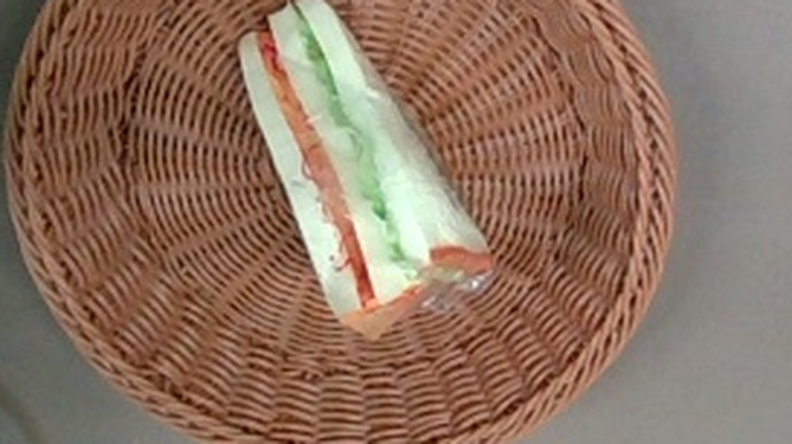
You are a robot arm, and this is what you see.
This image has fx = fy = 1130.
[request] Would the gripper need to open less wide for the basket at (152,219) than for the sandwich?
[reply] No
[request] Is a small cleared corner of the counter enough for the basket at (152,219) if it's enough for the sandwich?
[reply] No
